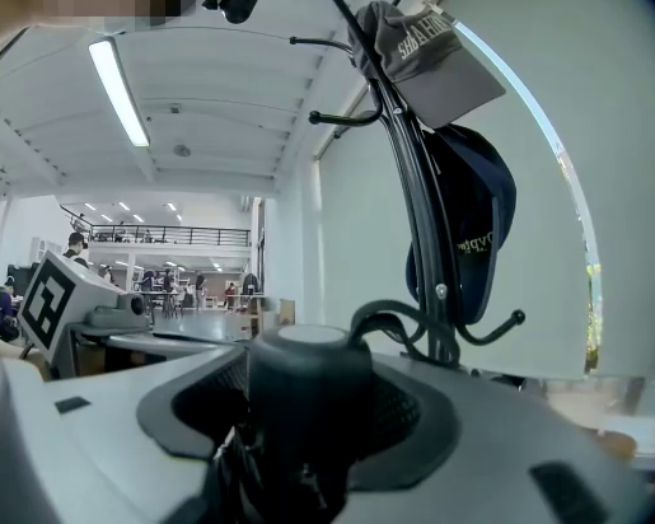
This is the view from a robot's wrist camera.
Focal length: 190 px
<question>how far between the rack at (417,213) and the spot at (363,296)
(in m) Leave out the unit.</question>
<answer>1.14</answer>
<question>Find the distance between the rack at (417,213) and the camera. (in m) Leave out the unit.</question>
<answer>0.22</answer>
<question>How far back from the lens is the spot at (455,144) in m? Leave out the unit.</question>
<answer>0.19</answer>
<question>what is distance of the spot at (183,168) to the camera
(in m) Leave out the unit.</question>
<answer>2.17</answer>
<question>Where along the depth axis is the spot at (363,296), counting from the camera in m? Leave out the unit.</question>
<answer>1.31</answer>
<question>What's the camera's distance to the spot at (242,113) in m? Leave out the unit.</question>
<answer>1.59</answer>
